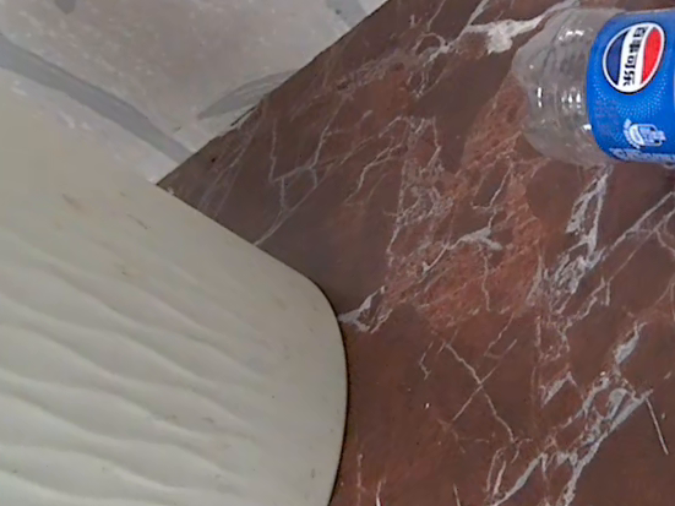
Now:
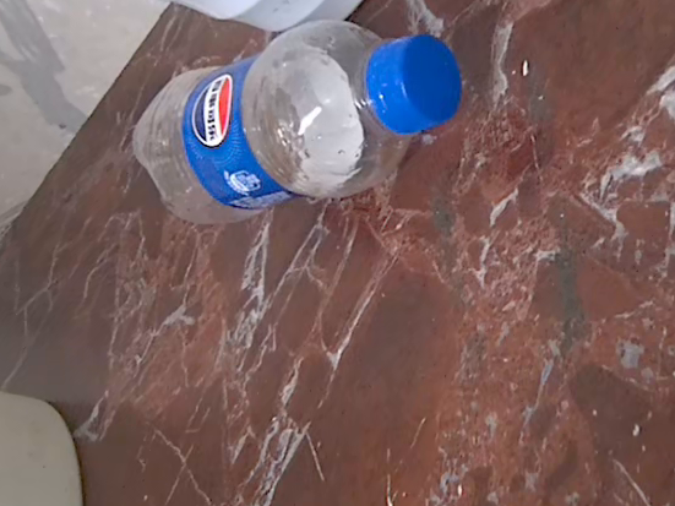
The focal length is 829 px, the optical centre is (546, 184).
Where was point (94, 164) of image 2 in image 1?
[378, 60]
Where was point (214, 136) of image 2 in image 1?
[631, 83]
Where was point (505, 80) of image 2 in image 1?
out of view
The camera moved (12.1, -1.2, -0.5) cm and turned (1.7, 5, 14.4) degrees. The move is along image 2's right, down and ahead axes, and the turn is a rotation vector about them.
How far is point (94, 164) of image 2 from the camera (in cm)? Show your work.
Match in image 1: (378, 60)
Lens distortion: small, but non-square pixels can throw off triangulation
Depth ≈ 52.6 cm
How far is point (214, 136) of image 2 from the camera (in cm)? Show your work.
Match in image 1: (631, 83)
Lens distortion: small
Without the rotation = (631, 83) rotated by (-1.7, -5, -14.4) degrees = (534, 99)
Shift in x = 534 - 214 = 320 px
Pixels from centre = 534 - 546 = -12 px
Depth = (focal length · move right - pixels from centre · move ahead) / shift = (829 · 12.1 - (-12) · (-0.5)) / 320 = (10030.9 - 6) / 320 = 10024.9 / 320 = 31.3 cm
